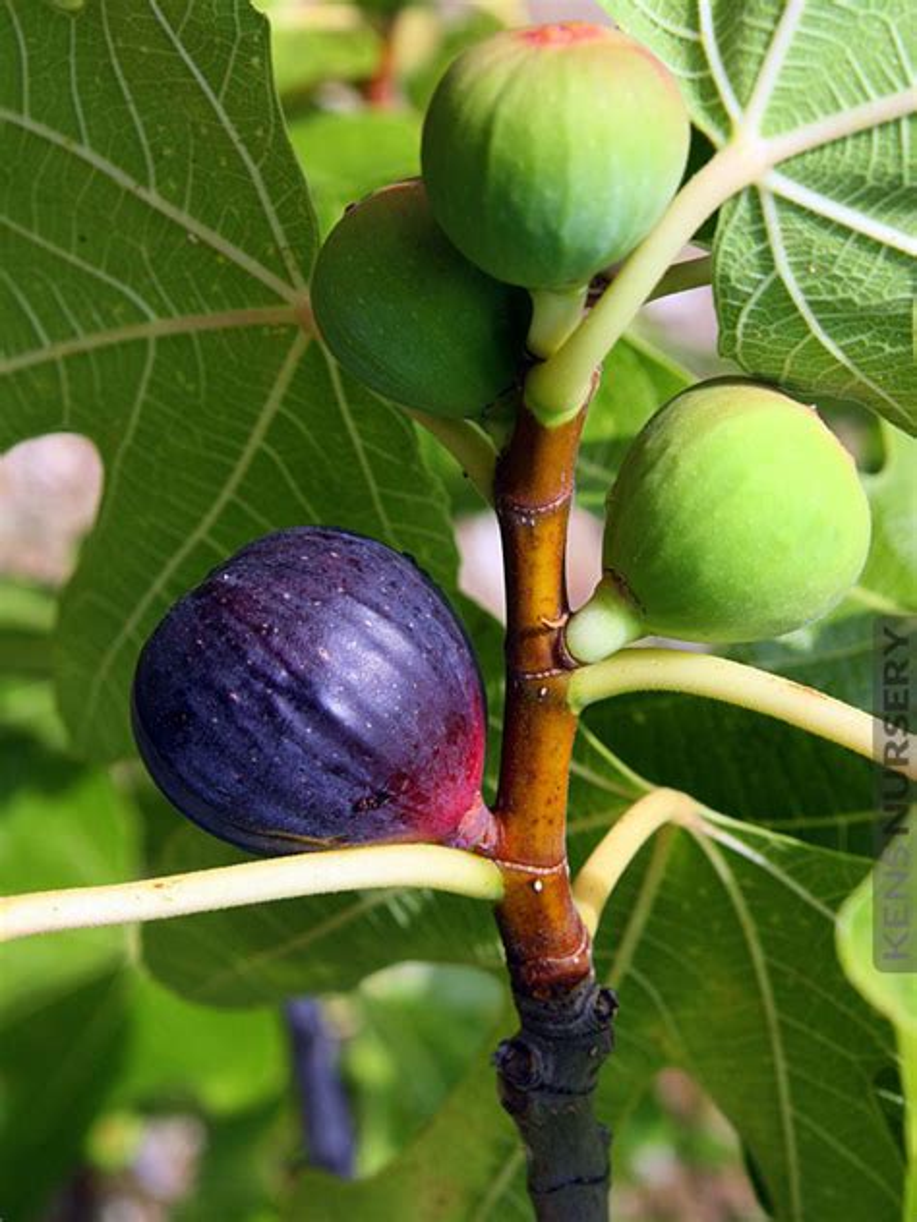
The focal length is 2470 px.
In camera coordinates, the ripe purple fig at 316,700 has a depth of 32.1 centimeters.
Point 577,683 appears at a camera distance of 33.1 centimeters.
The camera depth at the unripe green fig at 726,523 is 31.9 centimeters.
